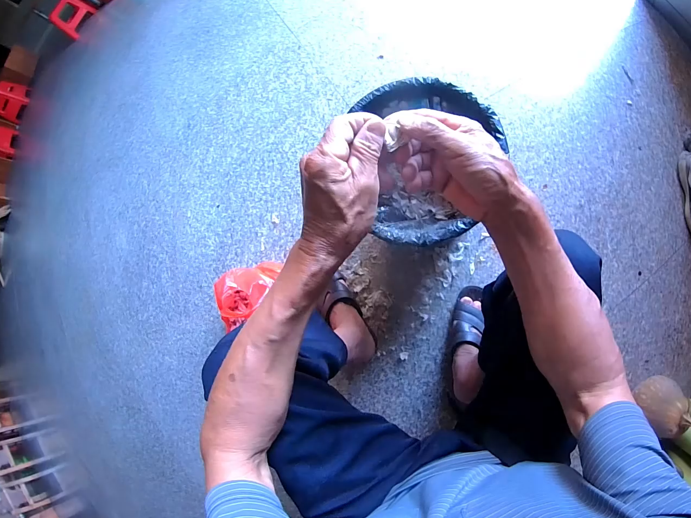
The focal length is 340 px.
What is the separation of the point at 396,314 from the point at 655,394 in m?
0.63

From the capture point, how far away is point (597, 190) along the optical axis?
0.61 meters

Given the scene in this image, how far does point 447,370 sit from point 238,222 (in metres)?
0.67

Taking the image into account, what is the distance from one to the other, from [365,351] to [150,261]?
2.720 ft

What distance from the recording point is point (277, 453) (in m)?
0.34

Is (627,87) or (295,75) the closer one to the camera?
(627,87)

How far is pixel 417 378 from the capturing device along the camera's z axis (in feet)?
2.39

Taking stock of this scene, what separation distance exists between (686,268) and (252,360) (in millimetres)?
956

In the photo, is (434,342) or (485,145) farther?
(434,342)

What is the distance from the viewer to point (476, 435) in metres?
0.39

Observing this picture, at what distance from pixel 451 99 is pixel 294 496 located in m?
0.63

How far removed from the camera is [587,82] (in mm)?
618

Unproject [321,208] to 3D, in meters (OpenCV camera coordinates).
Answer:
(-0.019, -0.038, 0.257)

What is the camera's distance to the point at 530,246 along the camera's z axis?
26.4 cm

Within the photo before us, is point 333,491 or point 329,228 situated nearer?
point 329,228

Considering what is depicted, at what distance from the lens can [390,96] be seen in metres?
0.51

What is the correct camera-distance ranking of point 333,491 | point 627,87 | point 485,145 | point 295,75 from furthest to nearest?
point 295,75 → point 627,87 → point 333,491 → point 485,145

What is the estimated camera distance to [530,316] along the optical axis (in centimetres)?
28.6

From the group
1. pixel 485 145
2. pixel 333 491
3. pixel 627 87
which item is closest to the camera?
pixel 485 145

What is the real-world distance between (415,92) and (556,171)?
0.41 m

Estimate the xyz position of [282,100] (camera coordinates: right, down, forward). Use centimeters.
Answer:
(-20.0, -45.8, 89.6)

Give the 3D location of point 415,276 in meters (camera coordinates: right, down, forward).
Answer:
(0.157, 0.040, 0.745)

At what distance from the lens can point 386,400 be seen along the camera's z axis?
747 millimetres
